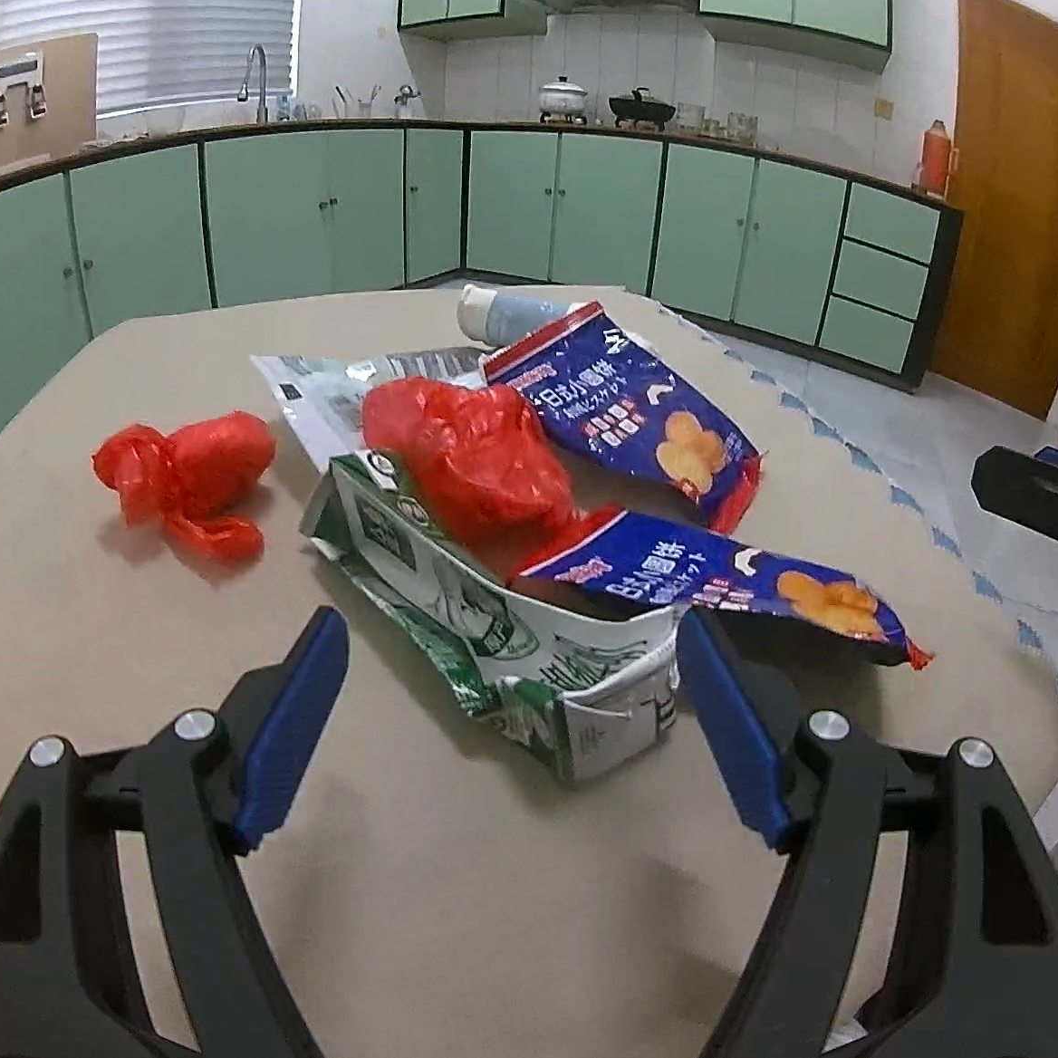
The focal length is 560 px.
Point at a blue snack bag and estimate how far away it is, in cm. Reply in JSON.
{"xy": [608, 400], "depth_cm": 26.0}
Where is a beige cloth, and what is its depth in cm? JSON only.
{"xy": [447, 903], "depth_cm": 10.6}
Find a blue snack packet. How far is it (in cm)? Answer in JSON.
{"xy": [618, 552], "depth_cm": 18.5}
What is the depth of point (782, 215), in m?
1.789
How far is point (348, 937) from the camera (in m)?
0.094
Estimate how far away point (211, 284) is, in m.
1.486
